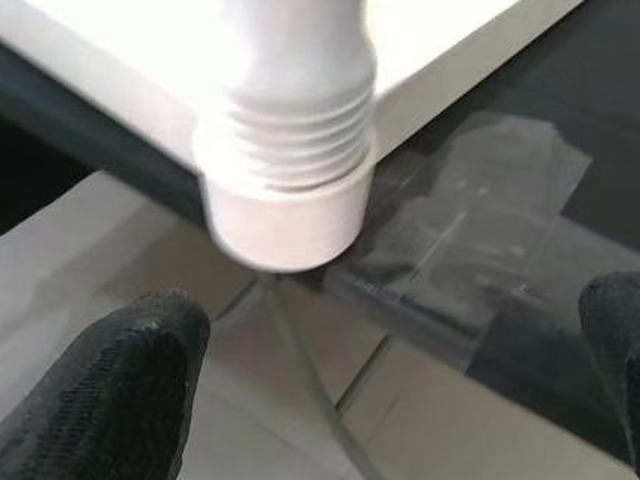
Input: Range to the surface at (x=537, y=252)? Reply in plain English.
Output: The surface at (x=537, y=252) lies at roughly 0.242 m from the camera.
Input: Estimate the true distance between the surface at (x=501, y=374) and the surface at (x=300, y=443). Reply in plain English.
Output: The actual distance between the surface at (x=501, y=374) and the surface at (x=300, y=443) is close to 0.711 m.
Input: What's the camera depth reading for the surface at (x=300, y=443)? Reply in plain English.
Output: In this image, the depth of the surface at (x=300, y=443) is roughly 0.877 m.
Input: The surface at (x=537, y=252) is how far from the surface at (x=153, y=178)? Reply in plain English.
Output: The straight-line distance between the surface at (x=153, y=178) and the surface at (x=537, y=252) is 0.162 m.
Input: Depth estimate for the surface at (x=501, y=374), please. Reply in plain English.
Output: The surface at (x=501, y=374) appears at a camera distance of 0.216 m.
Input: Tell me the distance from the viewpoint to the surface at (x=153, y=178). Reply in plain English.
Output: From where the picture was taken, the surface at (x=153, y=178) is about 0.260 m away.
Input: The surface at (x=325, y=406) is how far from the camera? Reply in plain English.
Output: By my estimate, the surface at (x=325, y=406) is 0.827 m from the camera.
